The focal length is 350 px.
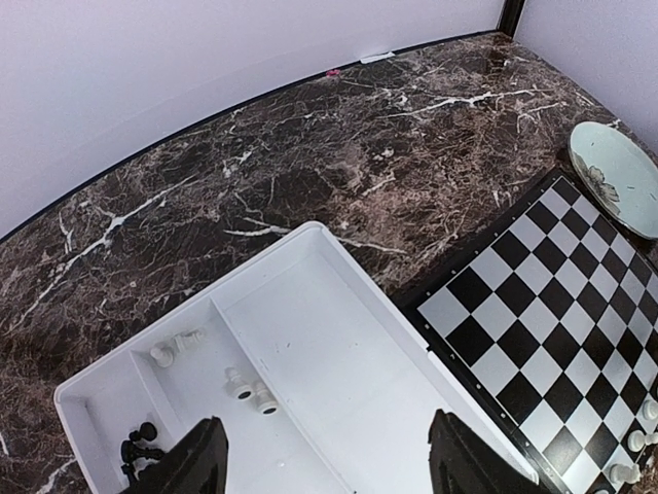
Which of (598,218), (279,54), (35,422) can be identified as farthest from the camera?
(279,54)

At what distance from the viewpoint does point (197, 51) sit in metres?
0.367

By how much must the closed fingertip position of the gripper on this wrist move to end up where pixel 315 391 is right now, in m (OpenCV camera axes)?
(-0.006, 0.054, 0.161)

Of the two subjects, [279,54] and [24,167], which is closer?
[24,167]

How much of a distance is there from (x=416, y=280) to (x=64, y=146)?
1.426 feet

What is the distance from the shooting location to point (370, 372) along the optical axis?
0.260 meters

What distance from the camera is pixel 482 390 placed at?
23.6 cm

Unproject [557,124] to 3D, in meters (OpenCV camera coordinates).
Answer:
(0.346, -0.181, 0.413)

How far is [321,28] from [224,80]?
15.5 cm

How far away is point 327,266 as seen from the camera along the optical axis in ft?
1.001

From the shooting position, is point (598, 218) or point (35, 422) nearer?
point (35, 422)

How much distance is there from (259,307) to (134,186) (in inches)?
8.58

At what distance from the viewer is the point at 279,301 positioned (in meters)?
0.290

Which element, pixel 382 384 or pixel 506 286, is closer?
pixel 382 384

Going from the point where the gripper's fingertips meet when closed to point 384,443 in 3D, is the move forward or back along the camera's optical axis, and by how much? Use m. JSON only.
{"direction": "forward", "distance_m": 0.139}

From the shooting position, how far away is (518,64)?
19.43 inches

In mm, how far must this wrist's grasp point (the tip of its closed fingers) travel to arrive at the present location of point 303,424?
168

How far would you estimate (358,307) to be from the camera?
286mm

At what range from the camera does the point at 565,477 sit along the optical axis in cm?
19.1

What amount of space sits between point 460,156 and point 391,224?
132mm

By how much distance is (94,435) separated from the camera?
22.3cm

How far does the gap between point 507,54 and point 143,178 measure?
62.3cm

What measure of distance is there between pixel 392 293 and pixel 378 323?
1.24 inches

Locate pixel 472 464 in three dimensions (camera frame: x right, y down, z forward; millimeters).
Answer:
(34, 49, 65)

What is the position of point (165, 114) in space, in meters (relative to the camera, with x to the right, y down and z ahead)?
(-0.201, -0.173, 0.406)

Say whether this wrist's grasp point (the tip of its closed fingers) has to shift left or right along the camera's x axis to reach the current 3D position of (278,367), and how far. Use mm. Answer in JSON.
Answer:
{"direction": "left", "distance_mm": 35}

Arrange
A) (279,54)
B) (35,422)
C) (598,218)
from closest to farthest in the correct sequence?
(35,422)
(598,218)
(279,54)
